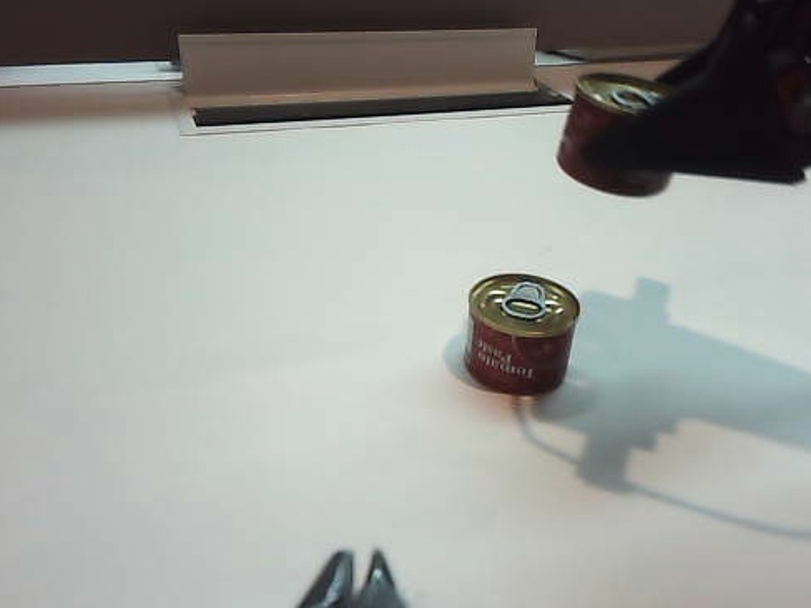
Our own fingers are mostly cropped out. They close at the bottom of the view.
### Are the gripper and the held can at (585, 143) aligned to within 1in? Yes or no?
no

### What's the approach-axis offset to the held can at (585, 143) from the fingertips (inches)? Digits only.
9.6

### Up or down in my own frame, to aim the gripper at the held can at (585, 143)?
down

